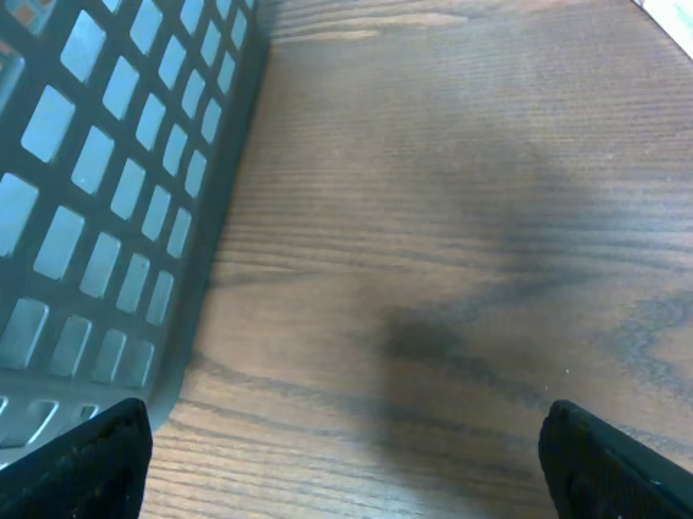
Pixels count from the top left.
Q: Give the depth of the spot at pixel (484, 274) relative to the camera.
A: about 237 millimeters
Q: Is the spot at pixel (123, 366) or is the spot at pixel (302, 332) the farther one from the camera?
A: the spot at pixel (302, 332)
Q: Distance of the spot at pixel (250, 71) from the lens?
A: about 308 millimeters
Q: Let me know the depth of the spot at pixel (308, 274).
A: about 263 millimeters
Q: Estimate depth: the spot at pixel (364, 343).
A: about 240 millimeters
Q: Please report the distance between the lens and the spot at pixel (289, 251).
A: about 272 millimeters
